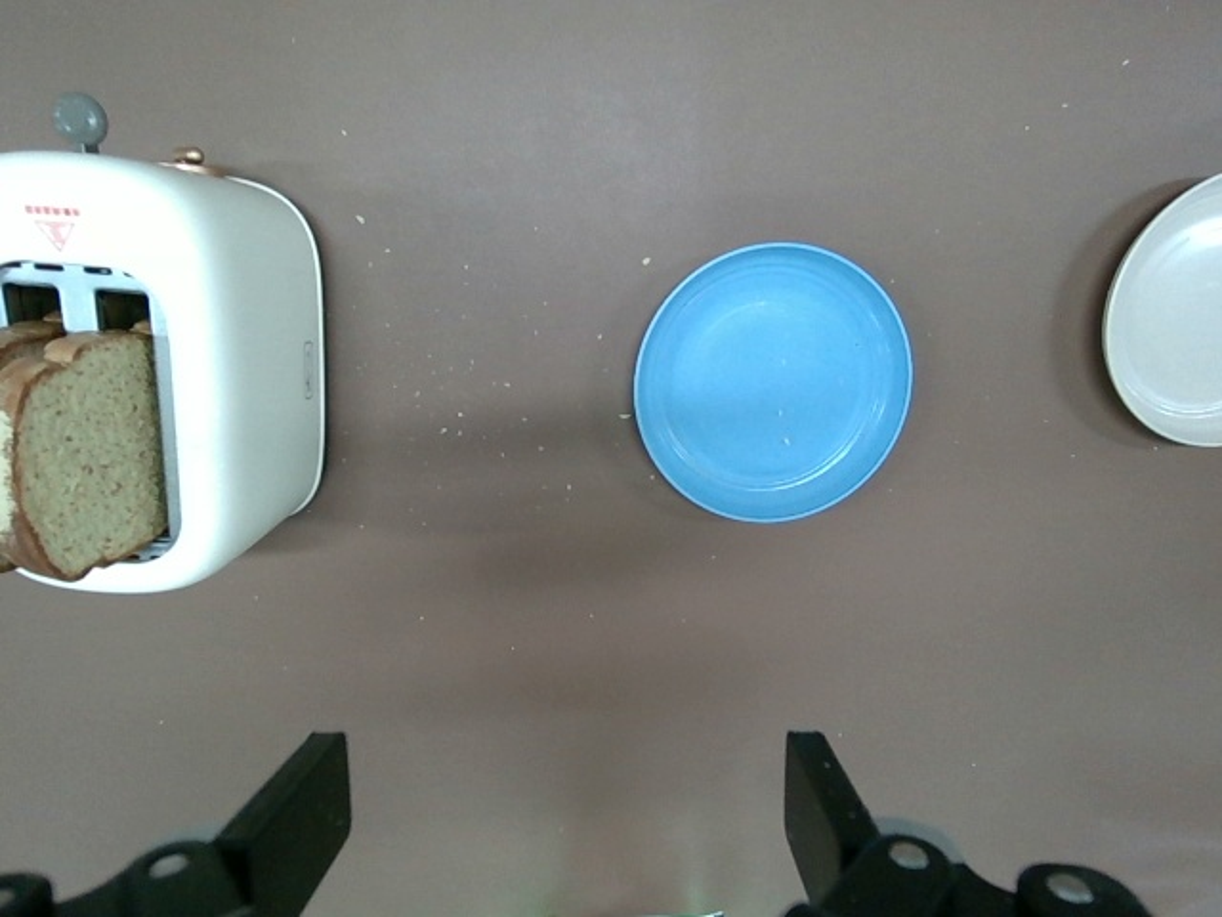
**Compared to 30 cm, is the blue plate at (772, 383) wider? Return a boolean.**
false

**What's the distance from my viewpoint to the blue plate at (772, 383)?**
538 mm

